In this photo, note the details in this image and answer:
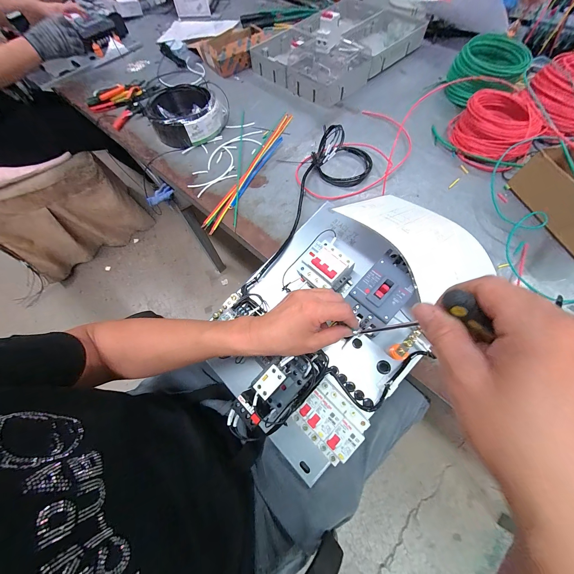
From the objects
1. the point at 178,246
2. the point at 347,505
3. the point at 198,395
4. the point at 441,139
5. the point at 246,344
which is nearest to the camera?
the point at 246,344

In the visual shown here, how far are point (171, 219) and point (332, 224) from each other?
120.0cm

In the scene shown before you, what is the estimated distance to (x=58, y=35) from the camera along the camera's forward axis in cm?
72.0

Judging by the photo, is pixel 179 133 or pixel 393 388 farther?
pixel 179 133

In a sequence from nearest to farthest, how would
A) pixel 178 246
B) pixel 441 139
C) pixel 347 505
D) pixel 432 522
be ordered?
1. pixel 347 505
2. pixel 441 139
3. pixel 432 522
4. pixel 178 246

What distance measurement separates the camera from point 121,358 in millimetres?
329

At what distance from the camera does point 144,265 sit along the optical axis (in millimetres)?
1271

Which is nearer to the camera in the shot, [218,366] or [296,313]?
[296,313]

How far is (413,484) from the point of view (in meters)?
0.827

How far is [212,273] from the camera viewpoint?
1.219 m

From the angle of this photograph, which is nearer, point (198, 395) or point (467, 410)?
point (467, 410)

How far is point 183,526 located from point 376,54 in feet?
3.854

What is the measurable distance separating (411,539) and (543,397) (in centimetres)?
104.0

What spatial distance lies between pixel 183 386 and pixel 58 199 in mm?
1036

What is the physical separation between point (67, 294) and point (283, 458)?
4.516ft

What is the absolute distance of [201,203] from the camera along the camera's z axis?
1.962ft

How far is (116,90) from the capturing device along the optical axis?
75.9cm

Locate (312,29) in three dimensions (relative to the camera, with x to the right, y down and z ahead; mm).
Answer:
(86, -875, 828)

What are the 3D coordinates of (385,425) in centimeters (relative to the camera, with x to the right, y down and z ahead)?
(16.8, 23.8, 41.7)

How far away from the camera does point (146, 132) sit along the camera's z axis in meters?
0.705

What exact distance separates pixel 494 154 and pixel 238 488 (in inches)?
33.33

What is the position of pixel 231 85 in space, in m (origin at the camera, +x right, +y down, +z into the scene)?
(-0.184, -0.673, 0.812)

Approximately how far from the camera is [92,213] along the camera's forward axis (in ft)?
3.534
